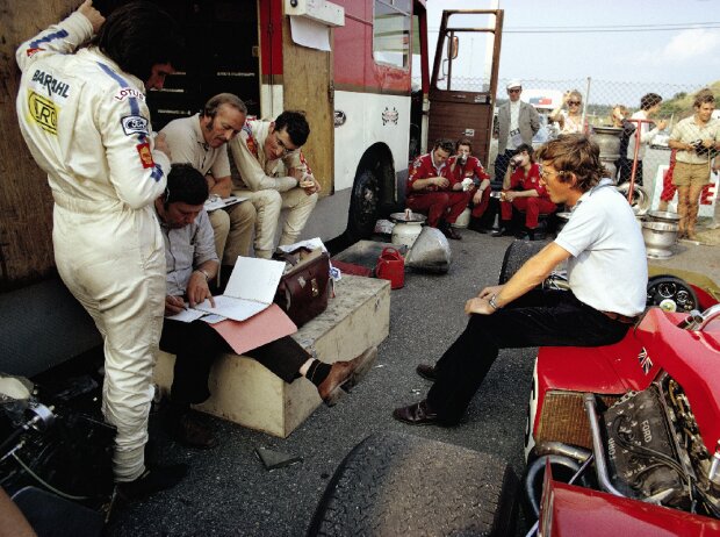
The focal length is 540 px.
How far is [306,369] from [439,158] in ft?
14.6

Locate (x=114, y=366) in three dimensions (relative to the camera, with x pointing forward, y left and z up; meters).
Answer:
(2.02, 0.92, -0.37)

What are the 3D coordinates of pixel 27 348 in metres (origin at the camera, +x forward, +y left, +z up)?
(2.36, 1.45, -0.35)

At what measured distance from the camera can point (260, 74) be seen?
3.94 metres

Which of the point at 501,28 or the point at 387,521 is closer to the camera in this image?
the point at 387,521

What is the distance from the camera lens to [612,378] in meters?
1.90

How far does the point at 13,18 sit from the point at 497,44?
6.50 metres

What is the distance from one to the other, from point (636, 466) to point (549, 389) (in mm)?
550

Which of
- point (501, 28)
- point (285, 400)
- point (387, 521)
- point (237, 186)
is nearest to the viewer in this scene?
point (387, 521)

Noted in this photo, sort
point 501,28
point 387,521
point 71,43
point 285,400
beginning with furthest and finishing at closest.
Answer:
point 501,28 > point 285,400 > point 71,43 > point 387,521

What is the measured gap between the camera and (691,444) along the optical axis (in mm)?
1367

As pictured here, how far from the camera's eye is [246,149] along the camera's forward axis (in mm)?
3760

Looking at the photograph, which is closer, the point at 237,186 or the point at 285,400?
the point at 285,400

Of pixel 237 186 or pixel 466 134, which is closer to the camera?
pixel 237 186

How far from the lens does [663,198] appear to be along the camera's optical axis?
7098 mm

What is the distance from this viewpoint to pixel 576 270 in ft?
8.00

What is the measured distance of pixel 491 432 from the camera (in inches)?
106

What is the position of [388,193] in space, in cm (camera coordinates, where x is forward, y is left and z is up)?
(650, -34, 90)

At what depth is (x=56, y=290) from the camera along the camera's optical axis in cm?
245

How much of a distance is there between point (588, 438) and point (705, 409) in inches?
30.2

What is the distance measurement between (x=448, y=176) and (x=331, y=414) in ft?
14.3

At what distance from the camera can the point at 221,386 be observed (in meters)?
2.62

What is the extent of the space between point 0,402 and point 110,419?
466 millimetres
